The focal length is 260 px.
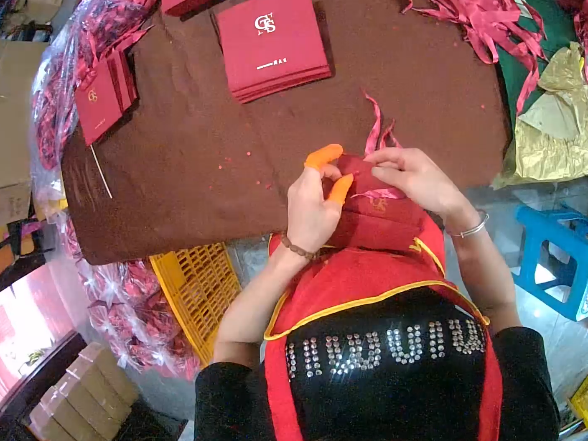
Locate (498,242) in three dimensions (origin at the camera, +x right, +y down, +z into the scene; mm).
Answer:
(814, 87, 789)

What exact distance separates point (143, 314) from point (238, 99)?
0.59 meters

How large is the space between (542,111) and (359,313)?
1.409 feet

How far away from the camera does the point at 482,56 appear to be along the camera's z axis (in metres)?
0.25

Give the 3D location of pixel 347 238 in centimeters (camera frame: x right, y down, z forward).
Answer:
(7.4, 2.5, 35.2)

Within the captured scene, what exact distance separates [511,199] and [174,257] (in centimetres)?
122.7

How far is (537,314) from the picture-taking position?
2.681 feet

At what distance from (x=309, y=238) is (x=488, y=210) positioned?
86.2 centimetres

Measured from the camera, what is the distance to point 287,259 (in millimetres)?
295

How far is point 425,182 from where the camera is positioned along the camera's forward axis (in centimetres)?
25.4

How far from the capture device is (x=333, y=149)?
0.919 ft

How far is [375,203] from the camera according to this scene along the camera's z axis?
332mm

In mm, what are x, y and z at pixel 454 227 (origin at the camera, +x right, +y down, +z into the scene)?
(187, 8, 259)

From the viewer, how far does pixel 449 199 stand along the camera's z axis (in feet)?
0.80

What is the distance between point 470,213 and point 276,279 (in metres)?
0.24

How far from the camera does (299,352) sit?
7.35 inches

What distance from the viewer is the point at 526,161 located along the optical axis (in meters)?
0.28
